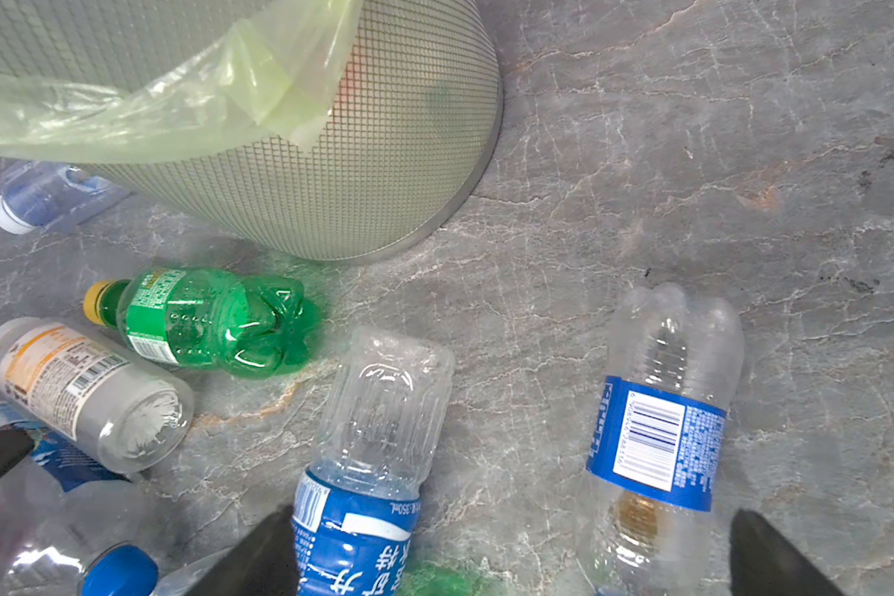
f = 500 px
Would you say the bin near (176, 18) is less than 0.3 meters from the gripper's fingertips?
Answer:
Yes.
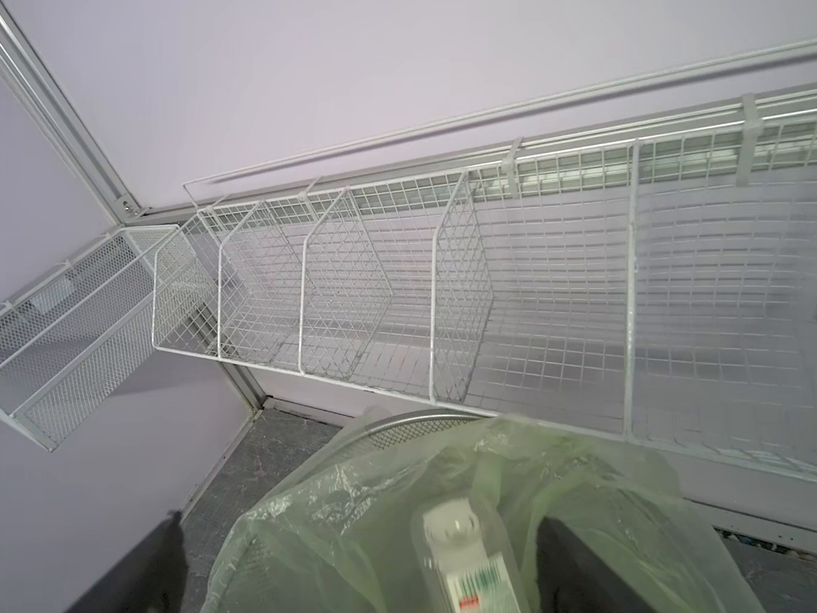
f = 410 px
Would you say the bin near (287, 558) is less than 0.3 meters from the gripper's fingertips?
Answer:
Yes.
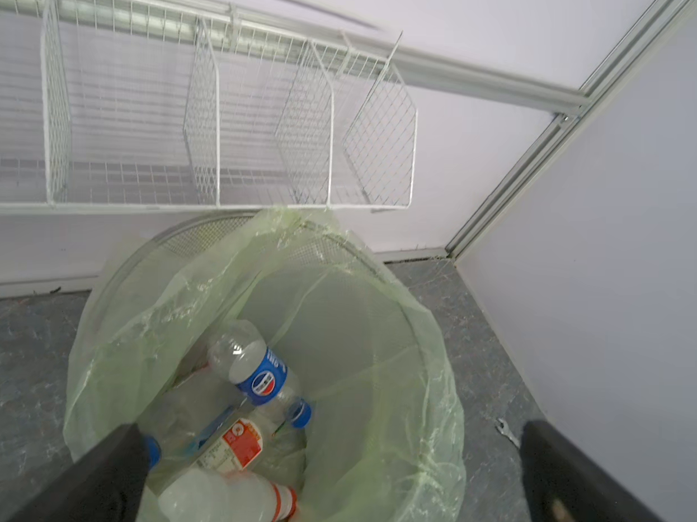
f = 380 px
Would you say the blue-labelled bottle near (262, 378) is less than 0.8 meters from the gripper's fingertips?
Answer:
Yes.
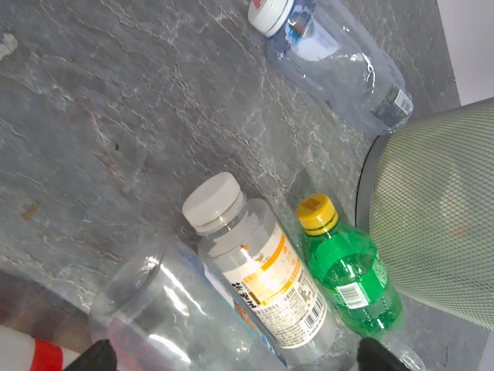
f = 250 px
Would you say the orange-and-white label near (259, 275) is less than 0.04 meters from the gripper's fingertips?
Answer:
No.
